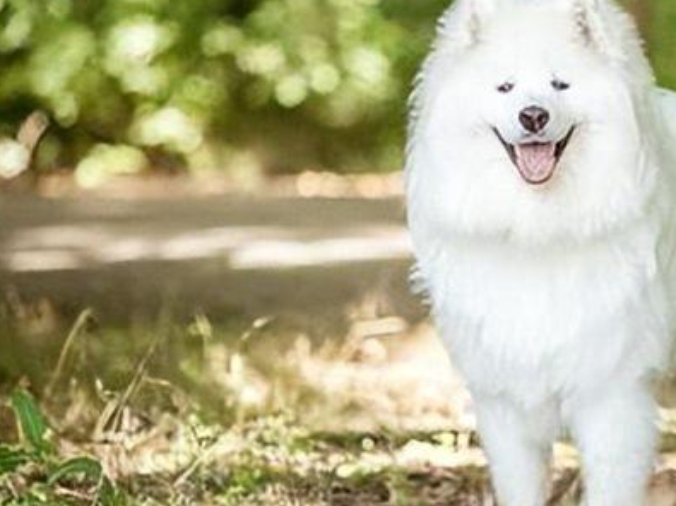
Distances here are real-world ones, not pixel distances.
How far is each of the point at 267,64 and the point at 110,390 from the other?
1493 cm

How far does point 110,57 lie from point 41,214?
13.7 feet

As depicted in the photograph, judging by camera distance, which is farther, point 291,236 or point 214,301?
point 291,236

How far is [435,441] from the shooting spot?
13.8 meters

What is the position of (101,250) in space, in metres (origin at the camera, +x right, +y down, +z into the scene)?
(-1.12, -0.01, 21.16)

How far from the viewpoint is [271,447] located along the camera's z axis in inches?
516

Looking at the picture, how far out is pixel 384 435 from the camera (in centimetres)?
1383

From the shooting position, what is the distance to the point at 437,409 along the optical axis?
1497 cm

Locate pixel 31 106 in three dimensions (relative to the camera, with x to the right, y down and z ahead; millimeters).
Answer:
(-1900, -908, 27644)

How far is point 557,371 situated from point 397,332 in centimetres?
694

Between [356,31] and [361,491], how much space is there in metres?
17.1

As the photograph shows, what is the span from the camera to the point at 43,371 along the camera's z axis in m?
14.3

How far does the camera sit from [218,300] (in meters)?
18.6

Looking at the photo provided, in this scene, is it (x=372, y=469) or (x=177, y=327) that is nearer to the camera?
(x=372, y=469)

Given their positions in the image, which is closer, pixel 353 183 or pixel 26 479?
pixel 26 479

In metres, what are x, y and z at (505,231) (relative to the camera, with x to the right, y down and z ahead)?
(0.39, -0.05, 10.20)

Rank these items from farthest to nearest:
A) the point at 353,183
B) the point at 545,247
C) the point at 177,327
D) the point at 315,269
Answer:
the point at 353,183 → the point at 315,269 → the point at 177,327 → the point at 545,247

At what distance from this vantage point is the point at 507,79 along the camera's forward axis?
32.6 feet

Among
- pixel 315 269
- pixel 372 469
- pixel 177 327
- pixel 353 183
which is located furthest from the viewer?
pixel 353 183

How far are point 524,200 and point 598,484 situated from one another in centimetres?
72

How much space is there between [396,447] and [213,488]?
158 centimetres

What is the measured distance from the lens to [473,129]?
10091mm

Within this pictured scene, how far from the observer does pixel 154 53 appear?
2799cm
